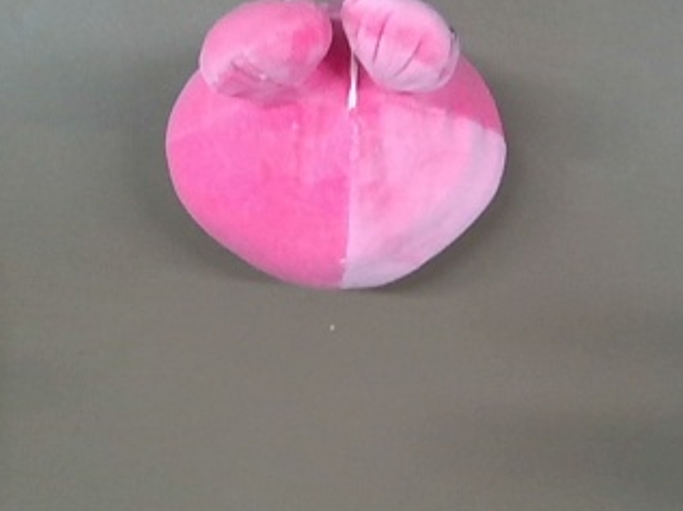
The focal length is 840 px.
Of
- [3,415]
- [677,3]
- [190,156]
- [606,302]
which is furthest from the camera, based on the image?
[3,415]

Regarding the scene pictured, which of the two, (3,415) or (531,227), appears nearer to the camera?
(531,227)

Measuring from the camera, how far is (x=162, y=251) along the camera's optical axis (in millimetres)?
559

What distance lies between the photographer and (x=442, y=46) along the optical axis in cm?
35.8

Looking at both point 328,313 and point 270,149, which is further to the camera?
point 328,313

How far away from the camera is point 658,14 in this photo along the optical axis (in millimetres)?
515

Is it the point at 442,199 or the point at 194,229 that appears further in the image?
the point at 194,229

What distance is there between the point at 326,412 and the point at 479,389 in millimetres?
106

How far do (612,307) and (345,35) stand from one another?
276mm

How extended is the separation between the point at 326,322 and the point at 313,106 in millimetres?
202

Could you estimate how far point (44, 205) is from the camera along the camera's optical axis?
558 millimetres

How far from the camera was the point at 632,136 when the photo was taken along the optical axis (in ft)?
1.74

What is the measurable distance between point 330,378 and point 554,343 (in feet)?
0.51

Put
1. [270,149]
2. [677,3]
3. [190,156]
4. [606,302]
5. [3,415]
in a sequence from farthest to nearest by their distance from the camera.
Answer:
[3,415] → [606,302] → [677,3] → [190,156] → [270,149]

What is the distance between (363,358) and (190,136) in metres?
0.20

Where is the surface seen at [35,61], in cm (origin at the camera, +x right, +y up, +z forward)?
(-19.3, 12.3, 54.1)

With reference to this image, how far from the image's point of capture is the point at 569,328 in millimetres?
554

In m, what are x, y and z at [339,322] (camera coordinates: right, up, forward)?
(-0.001, -0.045, 0.562)

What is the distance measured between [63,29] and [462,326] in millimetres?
319

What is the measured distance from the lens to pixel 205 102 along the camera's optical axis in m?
0.43

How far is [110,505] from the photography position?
595mm

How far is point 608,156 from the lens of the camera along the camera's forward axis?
53.2 centimetres

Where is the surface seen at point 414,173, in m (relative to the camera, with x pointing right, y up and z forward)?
(0.037, 0.041, 0.415)
